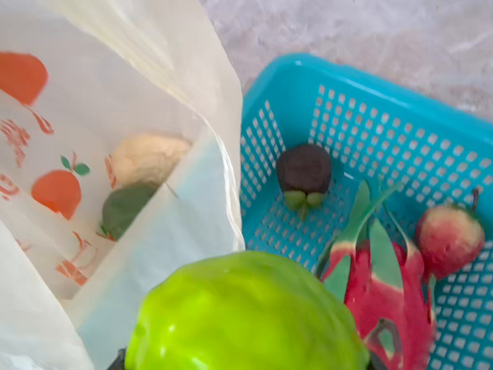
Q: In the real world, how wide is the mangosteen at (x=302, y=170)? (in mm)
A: 55
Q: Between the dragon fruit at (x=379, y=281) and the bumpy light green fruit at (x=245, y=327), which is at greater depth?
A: dragon fruit
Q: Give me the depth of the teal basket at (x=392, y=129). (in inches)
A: 10
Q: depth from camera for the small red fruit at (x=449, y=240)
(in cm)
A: 25
